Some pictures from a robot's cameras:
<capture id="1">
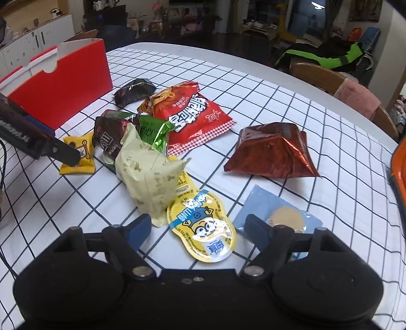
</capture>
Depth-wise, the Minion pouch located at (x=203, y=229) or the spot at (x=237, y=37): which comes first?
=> The Minion pouch located at (x=203, y=229)
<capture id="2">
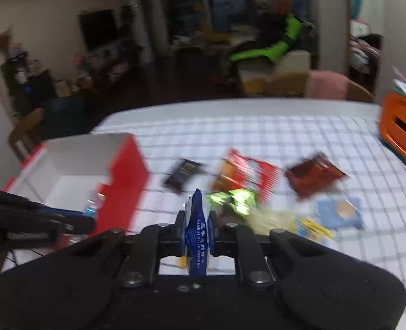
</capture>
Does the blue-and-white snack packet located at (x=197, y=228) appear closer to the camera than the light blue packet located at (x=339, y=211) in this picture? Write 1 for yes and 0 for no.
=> 1
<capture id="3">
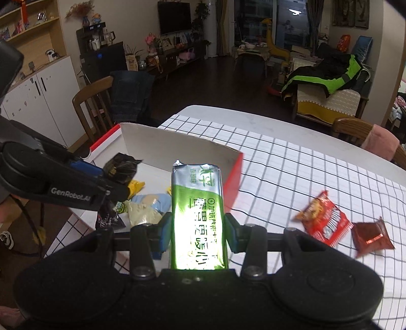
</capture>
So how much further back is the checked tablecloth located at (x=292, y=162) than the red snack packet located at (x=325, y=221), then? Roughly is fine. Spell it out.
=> One hundred forty-eight millimetres
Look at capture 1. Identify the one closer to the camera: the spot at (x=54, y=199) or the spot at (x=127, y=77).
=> The spot at (x=54, y=199)
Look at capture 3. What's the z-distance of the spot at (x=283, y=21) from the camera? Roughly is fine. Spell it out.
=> Two thousand nine hundred forty-four millimetres
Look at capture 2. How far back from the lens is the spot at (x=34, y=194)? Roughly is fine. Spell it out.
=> Three hundred eighty-five millimetres
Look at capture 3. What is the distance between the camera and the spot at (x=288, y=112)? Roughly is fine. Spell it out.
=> One thousand nine hundred fifty-one millimetres
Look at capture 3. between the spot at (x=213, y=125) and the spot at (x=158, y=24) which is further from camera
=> The spot at (x=158, y=24)
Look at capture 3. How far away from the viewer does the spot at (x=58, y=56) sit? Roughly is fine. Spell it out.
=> One thousand two hundred fifty millimetres
